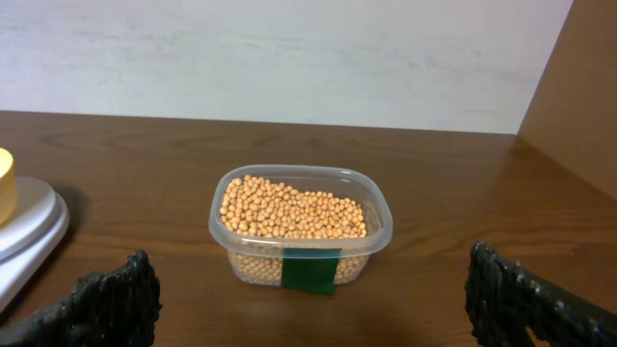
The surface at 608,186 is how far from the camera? The surface at 608,186 sits about 19.4 in away.
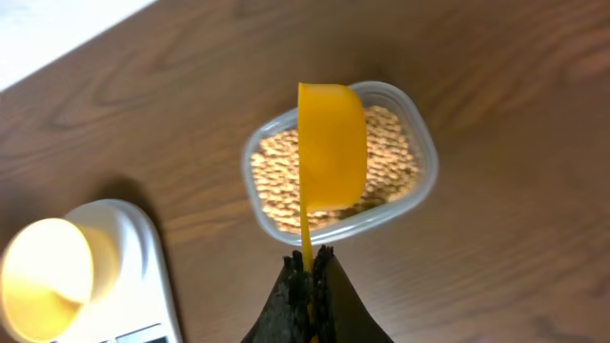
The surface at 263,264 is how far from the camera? The surface at 263,264 sits about 13.3 in away.
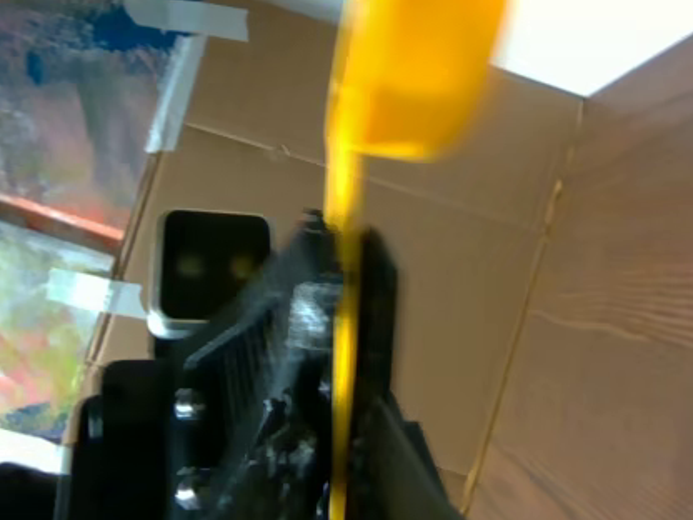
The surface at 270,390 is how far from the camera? The surface at 270,390 sits about 3.9 in away.
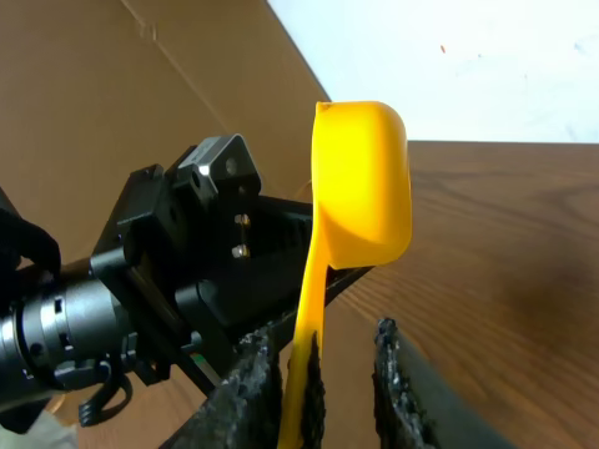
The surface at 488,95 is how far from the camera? The surface at 488,95 sits about 21.9 in away.
